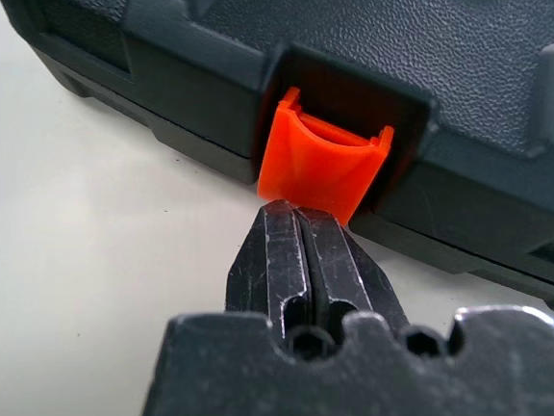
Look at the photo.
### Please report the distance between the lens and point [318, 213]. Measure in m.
I'd say 0.090 metres.

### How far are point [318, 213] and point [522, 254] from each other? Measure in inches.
Straight line: 2.0 inches.

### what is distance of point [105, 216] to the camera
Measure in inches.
4.6 inches, roughly.

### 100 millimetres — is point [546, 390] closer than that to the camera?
yep

